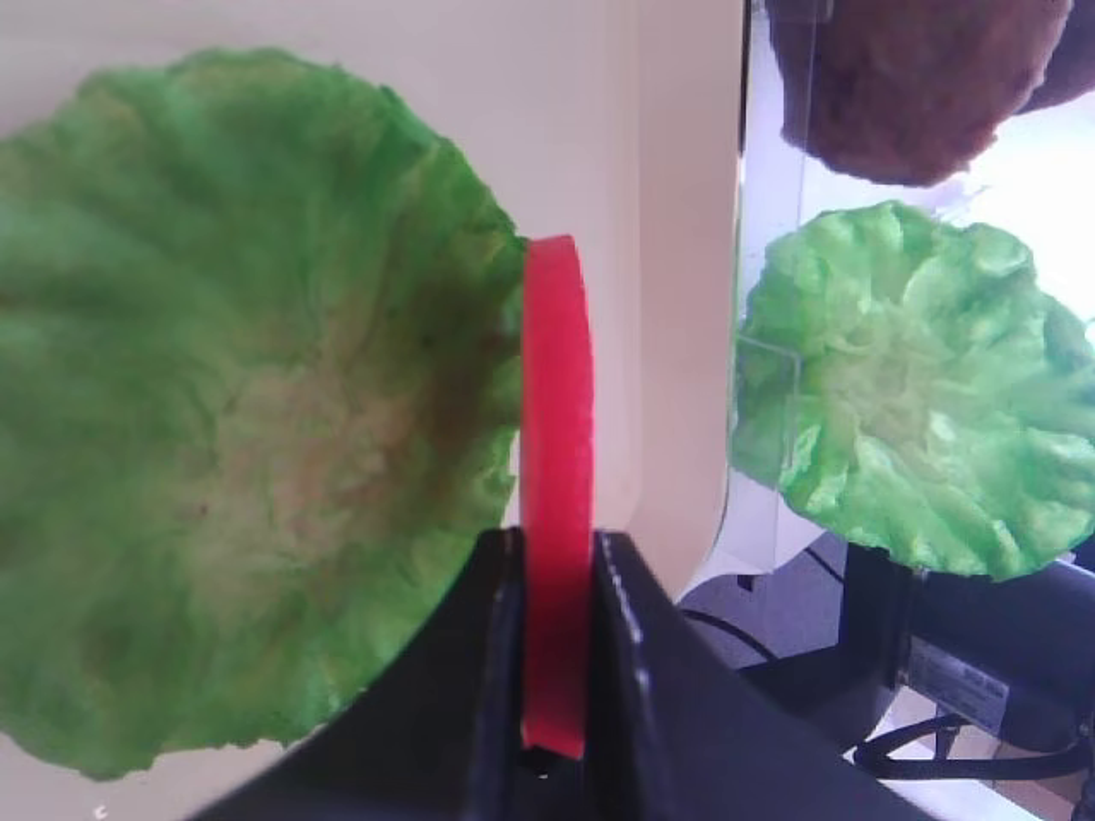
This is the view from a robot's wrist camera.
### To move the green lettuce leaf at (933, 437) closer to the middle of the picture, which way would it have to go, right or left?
left

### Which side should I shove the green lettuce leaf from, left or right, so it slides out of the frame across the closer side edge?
left

